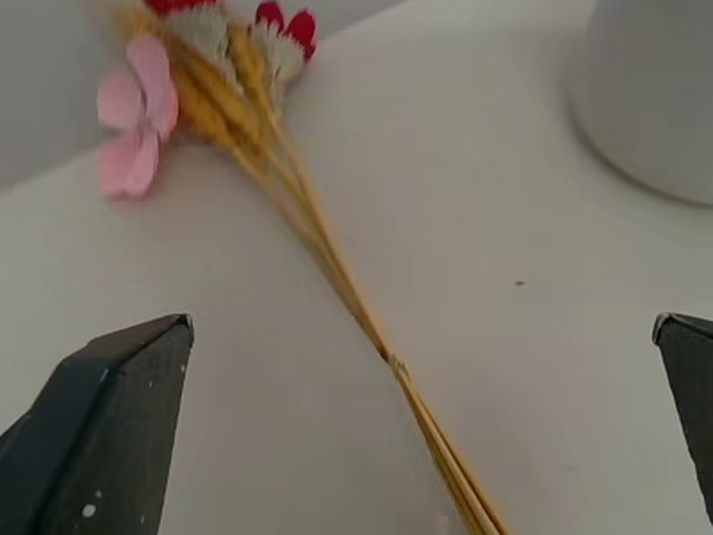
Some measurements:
Tell me by how much the spot at (275, 6) is farther from the camera than the spot at (667, 150).
Answer: About 4.4 cm.
The spot at (667, 150) from the spot at (537, 273), distance?
Answer: It comes to 5.0 cm.
Give me the depth of the stalks at (373, 339).
Answer: 19.2 cm, roughly.
Q: distance between the stalks at (373, 339) and the spot at (578, 179)?
Answer: I get 8.4 cm.
Estimate the camera's range to the spot at (314, 222).
Answer: About 21.1 cm from the camera.
Depth reading at the spot at (475, 518)?
Answer: The spot at (475, 518) sits about 16.3 cm away.
